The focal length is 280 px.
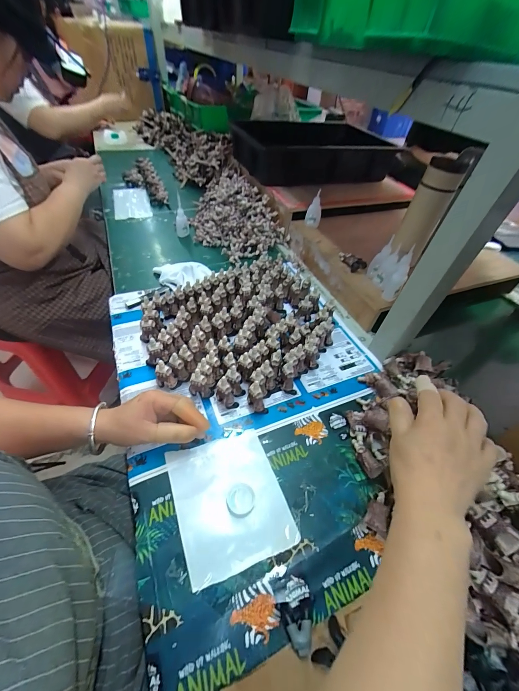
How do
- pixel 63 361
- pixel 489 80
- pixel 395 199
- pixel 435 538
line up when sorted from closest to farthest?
pixel 435 538, pixel 489 80, pixel 395 199, pixel 63 361

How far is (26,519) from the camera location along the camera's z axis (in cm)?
20.5

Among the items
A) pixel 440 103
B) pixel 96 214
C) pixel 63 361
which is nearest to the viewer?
pixel 440 103

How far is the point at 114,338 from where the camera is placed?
1.585 feet

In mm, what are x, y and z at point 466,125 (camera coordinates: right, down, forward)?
(241, -255, 324)

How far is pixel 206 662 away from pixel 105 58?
2.106 m

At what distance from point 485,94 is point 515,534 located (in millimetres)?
450

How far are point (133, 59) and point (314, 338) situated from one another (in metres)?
1.866

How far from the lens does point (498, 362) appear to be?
68.7 cm

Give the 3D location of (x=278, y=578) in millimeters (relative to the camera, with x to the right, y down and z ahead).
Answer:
(20, 242, 285)

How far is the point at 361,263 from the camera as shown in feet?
1.874

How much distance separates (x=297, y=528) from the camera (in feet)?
1.033

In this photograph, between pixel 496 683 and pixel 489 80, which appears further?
pixel 489 80

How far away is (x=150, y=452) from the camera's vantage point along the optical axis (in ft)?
1.178

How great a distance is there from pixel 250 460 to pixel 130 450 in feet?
0.520

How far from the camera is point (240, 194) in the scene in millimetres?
769

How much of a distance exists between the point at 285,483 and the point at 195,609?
148 millimetres

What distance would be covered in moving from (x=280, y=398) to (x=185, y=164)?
0.915 metres

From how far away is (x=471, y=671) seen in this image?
0.773 feet

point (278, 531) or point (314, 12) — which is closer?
point (278, 531)

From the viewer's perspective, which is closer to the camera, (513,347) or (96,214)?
(513,347)

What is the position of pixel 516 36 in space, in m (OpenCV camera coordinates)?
(0.274, -0.329, 0.299)

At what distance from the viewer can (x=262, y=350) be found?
0.433 meters
